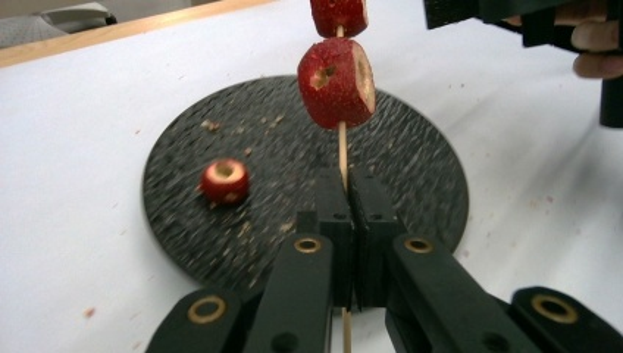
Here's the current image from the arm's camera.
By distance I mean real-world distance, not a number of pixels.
> How far is the point at (x=28, y=250) located from the point at (x=470, y=81)?
0.397 meters
> Is the point at (x=340, y=287) at less than 0.04 meters from the camera?
No
> Where along the depth axis is the point at (x=529, y=36), counting from the camera?
0.197 meters
